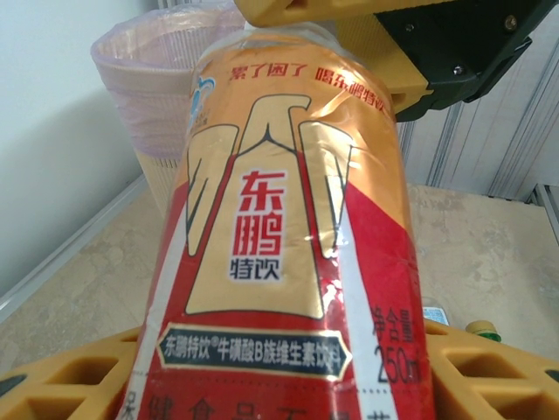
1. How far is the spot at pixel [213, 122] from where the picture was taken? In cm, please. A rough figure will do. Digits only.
7
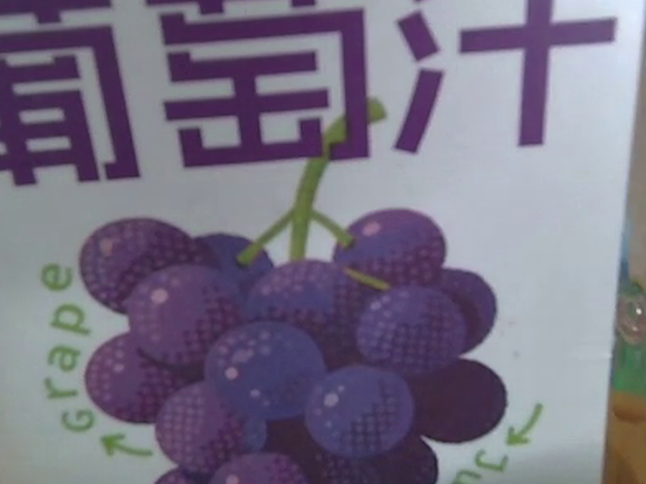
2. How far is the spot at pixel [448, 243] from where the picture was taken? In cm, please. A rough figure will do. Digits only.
5
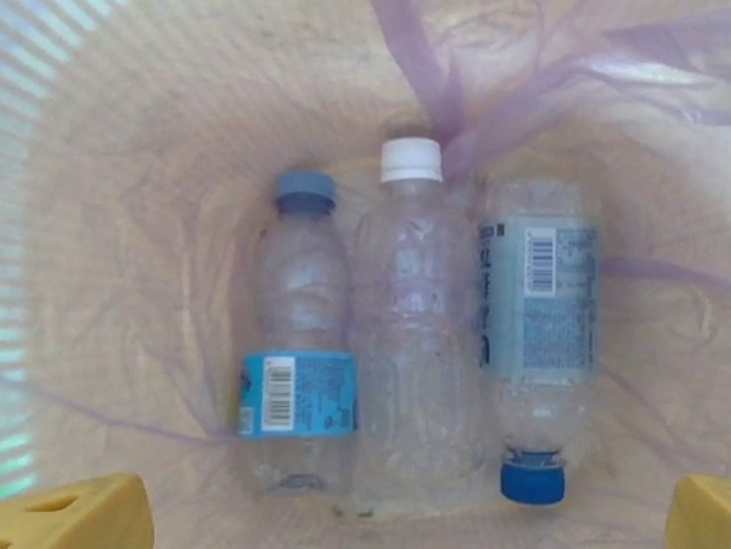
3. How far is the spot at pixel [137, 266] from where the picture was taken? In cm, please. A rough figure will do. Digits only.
23
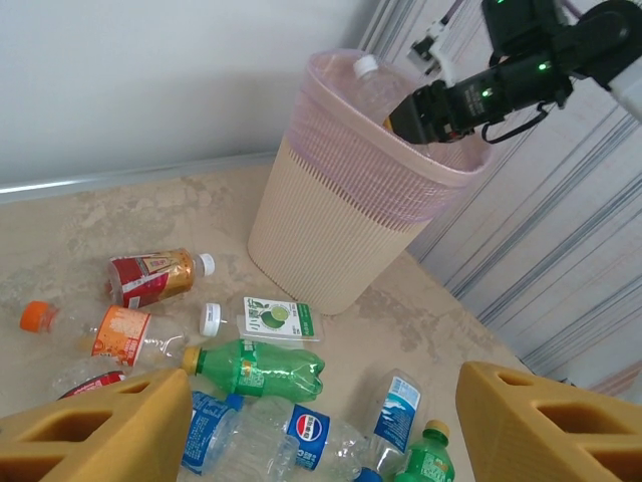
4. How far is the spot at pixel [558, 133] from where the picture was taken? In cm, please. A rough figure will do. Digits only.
66
